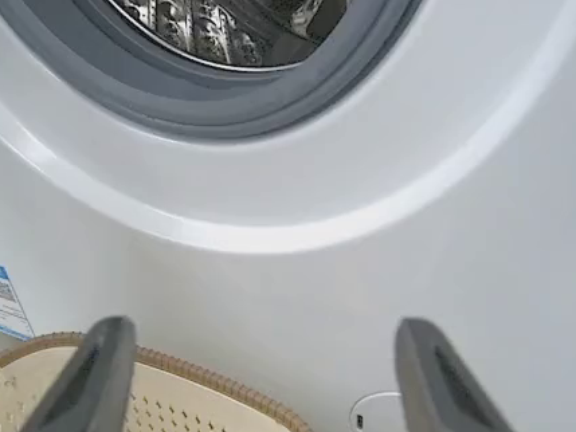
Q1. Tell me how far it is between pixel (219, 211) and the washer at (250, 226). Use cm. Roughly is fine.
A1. 3

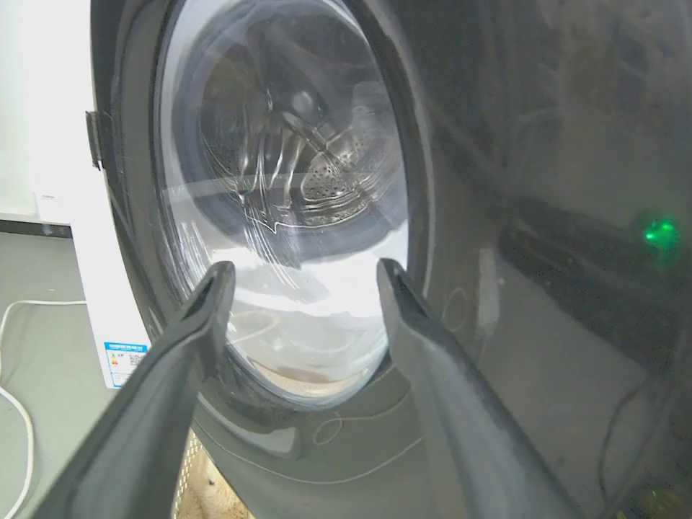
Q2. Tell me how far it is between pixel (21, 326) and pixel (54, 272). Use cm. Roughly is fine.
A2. 22

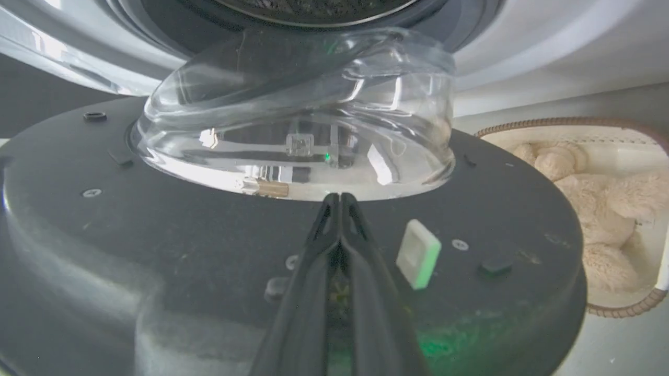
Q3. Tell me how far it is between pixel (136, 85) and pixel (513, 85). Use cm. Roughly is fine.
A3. 54

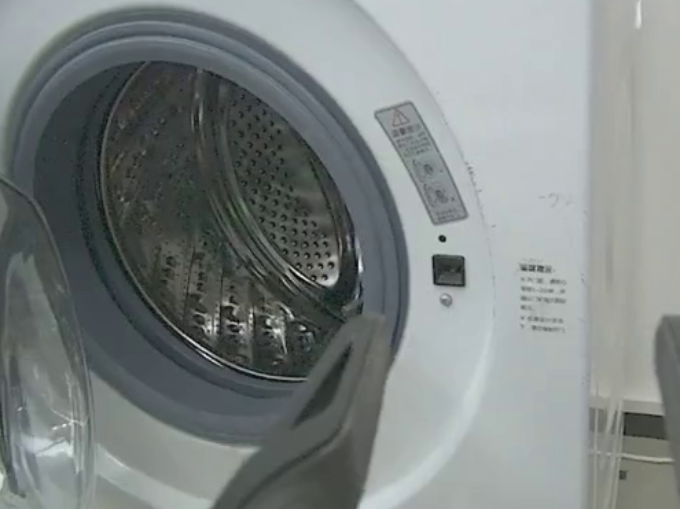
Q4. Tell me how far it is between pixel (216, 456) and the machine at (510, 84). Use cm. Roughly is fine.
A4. 41

